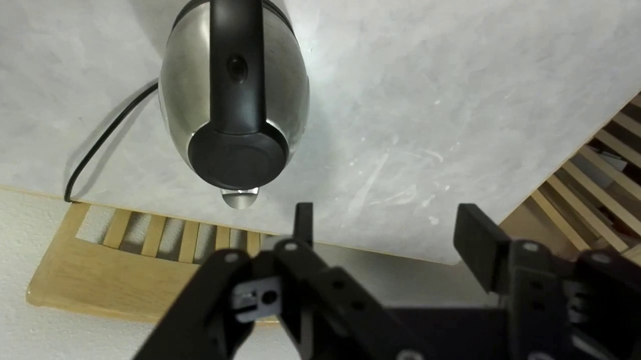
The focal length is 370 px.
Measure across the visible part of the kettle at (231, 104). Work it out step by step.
Real size ≈ 13.4 cm
Endpoints: (160, 104), (308, 104)
Size in pixels = 308 - 160 = 148 px
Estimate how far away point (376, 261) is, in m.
0.915
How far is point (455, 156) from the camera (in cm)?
66.9
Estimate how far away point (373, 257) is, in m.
0.918
